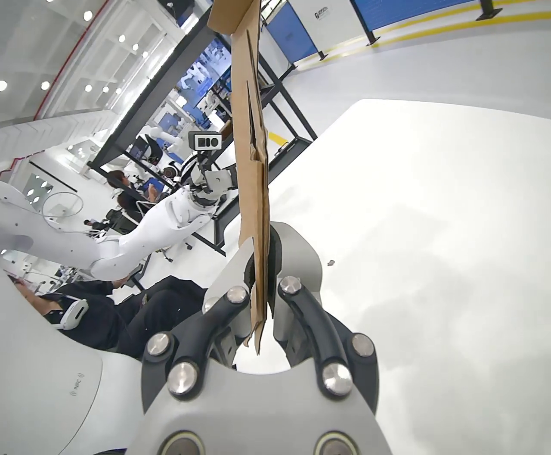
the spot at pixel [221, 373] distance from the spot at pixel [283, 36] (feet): 15.8
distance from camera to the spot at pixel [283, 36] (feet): 11.5
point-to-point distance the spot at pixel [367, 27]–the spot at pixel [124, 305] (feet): 10.9
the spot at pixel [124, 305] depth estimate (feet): 3.3
